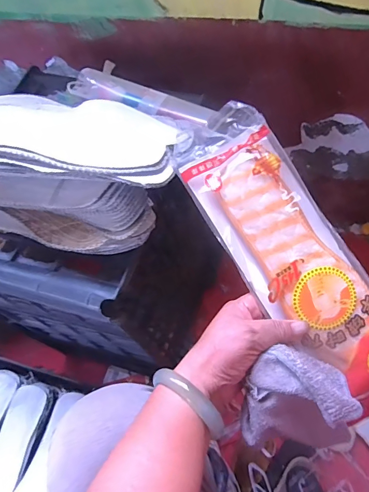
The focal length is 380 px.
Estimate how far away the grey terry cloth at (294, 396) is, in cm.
32.9
